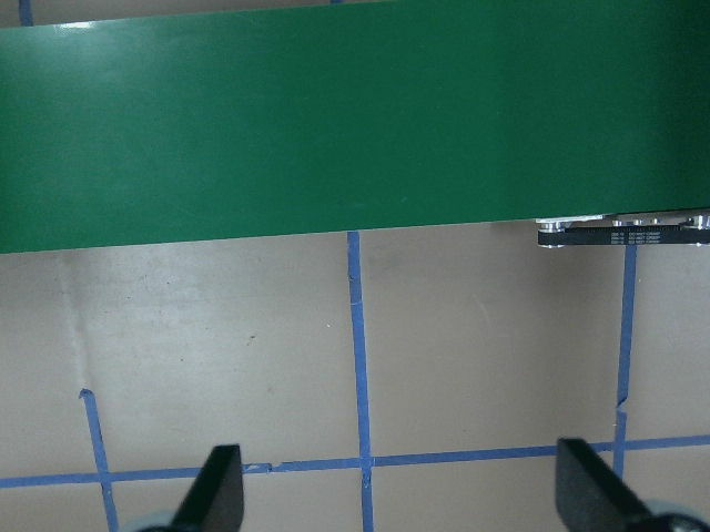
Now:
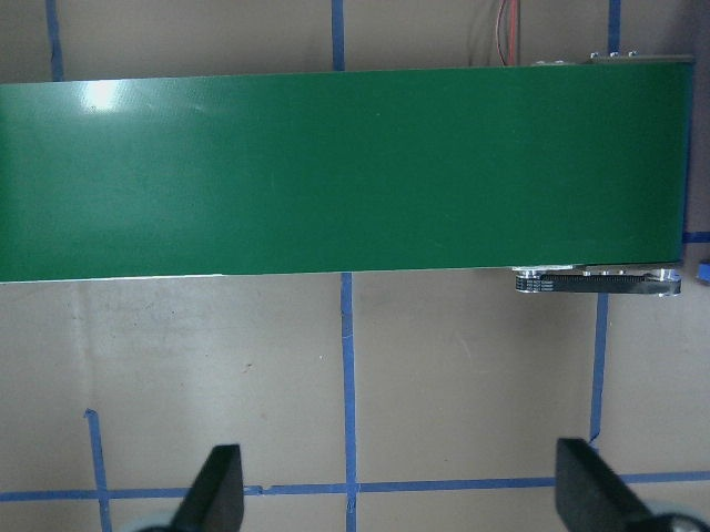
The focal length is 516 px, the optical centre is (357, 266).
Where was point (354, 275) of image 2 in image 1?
[362, 236]
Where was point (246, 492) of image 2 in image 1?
[255, 471]
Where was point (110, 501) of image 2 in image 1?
[112, 484]
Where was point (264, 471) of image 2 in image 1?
[273, 448]
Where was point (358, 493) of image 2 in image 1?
[373, 467]
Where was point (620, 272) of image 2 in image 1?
[654, 220]
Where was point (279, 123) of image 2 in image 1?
[272, 66]
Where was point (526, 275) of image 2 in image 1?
[549, 228]
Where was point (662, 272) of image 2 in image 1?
[700, 219]
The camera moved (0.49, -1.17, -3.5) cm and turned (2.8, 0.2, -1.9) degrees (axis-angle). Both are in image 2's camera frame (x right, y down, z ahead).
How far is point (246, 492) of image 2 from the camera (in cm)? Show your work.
Same point in image 1: (255, 471)
Lens distortion: small
Without the rotation = (255, 471) rotated by (-2.8, -0.2, 1.9) degrees = (244, 497)
Parallax in y = 497 - 492 = 5 px, too small to triangulate
Depth by eye ≈ 50.6 cm
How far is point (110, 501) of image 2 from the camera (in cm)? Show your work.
Same point in image 1: (112, 484)
Lens distortion: small
Without the rotation = (112, 484) rotated by (-2.8, -0.2, 1.9) degrees = (97, 506)
Parallax in x = 97 - 110 = -13 px
Pixels from centre = 97 - 357 = -260 px
Depth = (focal length * move right - pixels from centre * move ahead) / parallax = (516 * 0.49 - (-260) * (-3.5)) / (-13) = (252.84 - 910) / (-13) = -657.16 / (-13) = 50.6 cm
